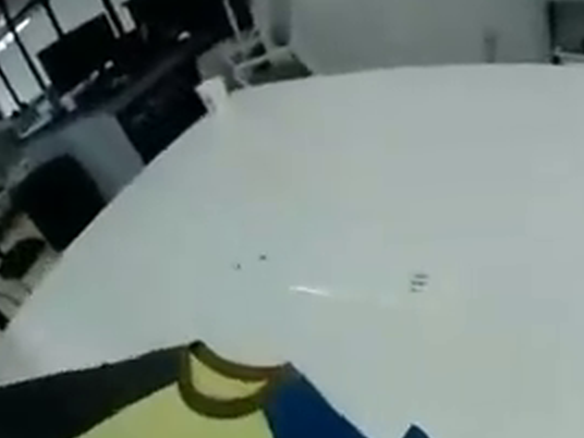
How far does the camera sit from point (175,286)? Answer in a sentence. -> Point (175,286) is at a depth of 579 millimeters.
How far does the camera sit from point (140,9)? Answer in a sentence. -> Point (140,9) is at a depth of 3483 millimeters.
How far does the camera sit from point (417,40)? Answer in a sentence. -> Point (417,40) is at a depth of 2415 millimeters.
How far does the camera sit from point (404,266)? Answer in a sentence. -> Point (404,266) is at a depth of 452 millimeters.
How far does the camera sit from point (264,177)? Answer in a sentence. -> Point (264,177) is at a depth of 718 millimeters.
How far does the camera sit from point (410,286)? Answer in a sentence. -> Point (410,286) is at a depth of 428 millimeters.
